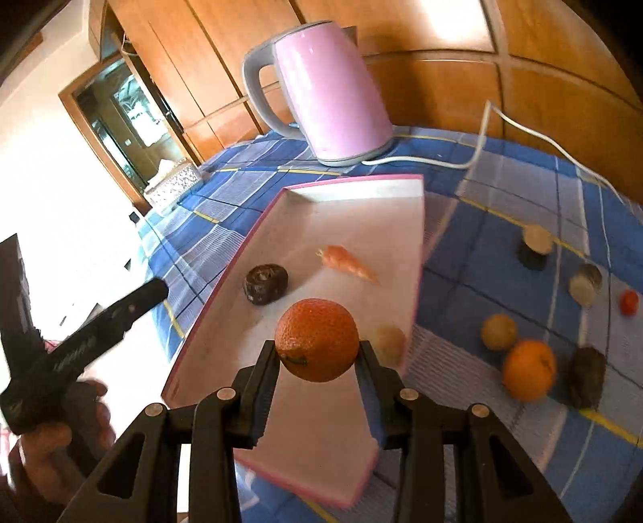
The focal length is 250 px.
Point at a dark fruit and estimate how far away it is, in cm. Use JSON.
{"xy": [266, 282], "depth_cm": 22.2}
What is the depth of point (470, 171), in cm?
25.6
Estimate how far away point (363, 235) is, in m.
0.248
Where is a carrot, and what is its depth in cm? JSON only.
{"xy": [336, 256], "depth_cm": 21.9}
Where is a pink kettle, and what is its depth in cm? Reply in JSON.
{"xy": [333, 99], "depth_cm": 28.0}
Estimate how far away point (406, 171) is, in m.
0.296
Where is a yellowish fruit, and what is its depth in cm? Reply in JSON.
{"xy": [498, 333], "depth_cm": 13.0}
